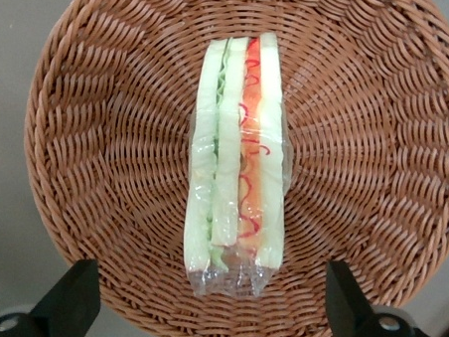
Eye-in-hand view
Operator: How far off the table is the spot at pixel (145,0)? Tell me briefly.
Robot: It's 34 mm up.
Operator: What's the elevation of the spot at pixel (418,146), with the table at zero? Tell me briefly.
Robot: It's 29 mm up.
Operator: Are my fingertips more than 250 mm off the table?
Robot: No
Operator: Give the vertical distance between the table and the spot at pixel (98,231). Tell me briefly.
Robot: Its height is 35 mm.
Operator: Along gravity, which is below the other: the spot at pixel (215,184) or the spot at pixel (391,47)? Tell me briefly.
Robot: The spot at pixel (391,47) is lower.
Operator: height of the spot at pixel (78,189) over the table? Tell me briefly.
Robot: It's 35 mm up.
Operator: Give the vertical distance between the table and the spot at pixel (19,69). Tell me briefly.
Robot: It's 0 mm up.
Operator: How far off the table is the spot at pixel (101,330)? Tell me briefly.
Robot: It's 0 mm up.
